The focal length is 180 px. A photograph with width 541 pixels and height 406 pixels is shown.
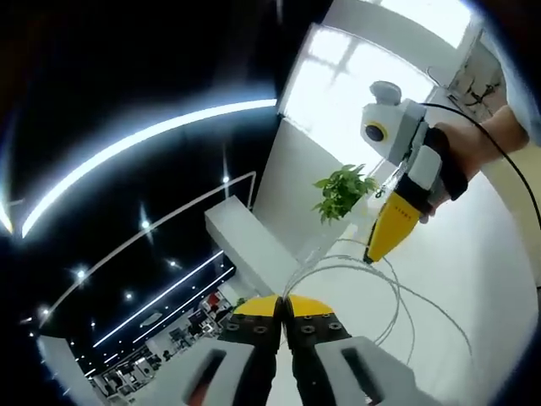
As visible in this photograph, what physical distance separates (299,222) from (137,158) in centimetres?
308.3

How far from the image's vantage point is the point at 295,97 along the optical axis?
241.9 centimetres

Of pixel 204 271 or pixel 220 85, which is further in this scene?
pixel 204 271

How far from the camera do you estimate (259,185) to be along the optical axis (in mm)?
3997

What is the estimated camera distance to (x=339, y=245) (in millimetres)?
981

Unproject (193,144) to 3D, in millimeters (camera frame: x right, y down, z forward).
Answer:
(-1197, -971, 2165)

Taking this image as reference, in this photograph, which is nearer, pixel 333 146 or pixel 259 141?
pixel 333 146

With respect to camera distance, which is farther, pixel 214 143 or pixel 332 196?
pixel 214 143

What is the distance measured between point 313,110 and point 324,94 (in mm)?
326

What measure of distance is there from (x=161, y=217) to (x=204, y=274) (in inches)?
116.14

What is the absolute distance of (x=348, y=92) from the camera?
1869mm

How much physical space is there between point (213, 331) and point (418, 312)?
5.244 meters

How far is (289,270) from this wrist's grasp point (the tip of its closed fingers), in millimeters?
2900

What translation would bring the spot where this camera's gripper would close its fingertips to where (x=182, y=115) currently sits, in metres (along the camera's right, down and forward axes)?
(-0.980, -1.041, 1.286)

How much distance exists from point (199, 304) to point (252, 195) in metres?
4.122

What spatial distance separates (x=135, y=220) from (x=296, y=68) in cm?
339.9

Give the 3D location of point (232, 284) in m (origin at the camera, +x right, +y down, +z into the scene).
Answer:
(-1.510, 2.280, 5.334)

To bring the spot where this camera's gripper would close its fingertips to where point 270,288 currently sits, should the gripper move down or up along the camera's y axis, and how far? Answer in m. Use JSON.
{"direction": "down", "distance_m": 1.136}

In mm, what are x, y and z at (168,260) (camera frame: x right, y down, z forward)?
(-2464, 1025, 3334)

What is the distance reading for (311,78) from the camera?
205.9 cm

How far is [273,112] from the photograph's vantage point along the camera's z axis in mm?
2730

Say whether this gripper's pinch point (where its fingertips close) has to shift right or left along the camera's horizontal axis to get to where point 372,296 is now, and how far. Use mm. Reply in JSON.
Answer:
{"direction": "right", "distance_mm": 180}

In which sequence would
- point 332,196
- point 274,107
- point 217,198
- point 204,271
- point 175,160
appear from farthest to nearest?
point 204,271, point 217,198, point 274,107, point 175,160, point 332,196

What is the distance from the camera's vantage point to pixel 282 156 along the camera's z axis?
314.5 cm

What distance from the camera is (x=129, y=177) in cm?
166.9

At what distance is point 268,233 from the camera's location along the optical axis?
3.136 metres

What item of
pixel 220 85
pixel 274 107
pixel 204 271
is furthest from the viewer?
pixel 204 271
